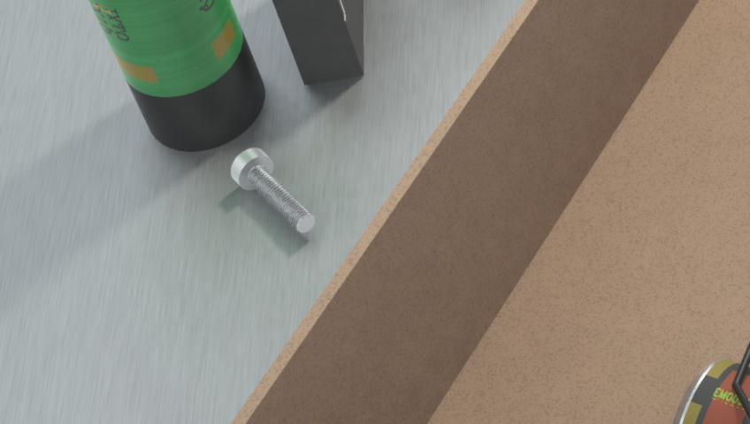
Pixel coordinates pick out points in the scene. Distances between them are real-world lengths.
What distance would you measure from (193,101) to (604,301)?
0.723ft

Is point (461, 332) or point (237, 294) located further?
point (237, 294)

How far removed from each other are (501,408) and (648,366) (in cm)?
6.3

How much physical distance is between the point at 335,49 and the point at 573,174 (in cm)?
14.1

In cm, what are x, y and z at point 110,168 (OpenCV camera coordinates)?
(-12.7, -2.1, 102.4)

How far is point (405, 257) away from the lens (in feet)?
2.716

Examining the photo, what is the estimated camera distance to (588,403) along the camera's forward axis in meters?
0.874

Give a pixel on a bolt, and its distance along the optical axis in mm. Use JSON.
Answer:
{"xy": [262, 178], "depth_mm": 978}

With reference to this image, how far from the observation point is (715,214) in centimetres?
92.0

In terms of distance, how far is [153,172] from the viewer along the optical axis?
1016 millimetres

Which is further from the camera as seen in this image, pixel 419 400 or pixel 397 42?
pixel 397 42

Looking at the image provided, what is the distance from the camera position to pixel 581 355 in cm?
89.0

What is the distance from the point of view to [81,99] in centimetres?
105.8

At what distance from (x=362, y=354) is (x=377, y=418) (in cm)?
3.8

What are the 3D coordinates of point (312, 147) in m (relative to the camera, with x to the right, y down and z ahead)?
(-0.029, -0.030, 1.002)

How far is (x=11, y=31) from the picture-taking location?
3.614ft

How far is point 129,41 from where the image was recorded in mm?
962

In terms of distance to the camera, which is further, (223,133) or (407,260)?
(223,133)
